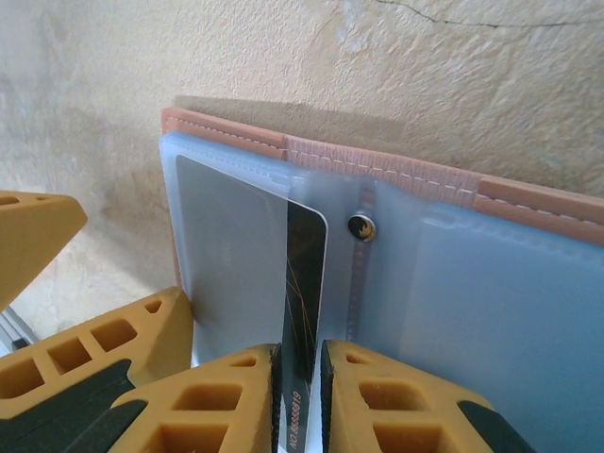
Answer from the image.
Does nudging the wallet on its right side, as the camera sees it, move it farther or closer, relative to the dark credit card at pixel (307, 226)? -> Closer.
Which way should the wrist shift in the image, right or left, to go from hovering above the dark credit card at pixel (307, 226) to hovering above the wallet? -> Right.
